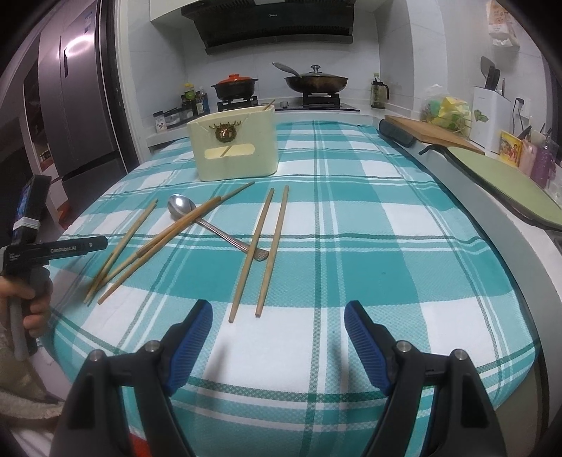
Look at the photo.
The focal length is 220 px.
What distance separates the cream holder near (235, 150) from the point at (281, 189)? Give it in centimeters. Around 11.5 cm, point to point.
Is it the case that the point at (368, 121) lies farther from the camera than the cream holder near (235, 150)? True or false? True.
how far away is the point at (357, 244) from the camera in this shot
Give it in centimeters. Roughly 23.0 cm from the viewpoint.
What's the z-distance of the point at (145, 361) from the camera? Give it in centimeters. 6.1 cm, roughly.
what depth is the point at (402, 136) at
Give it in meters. It's 0.452 m away.
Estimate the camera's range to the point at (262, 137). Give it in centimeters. Looks like 34.2 cm.
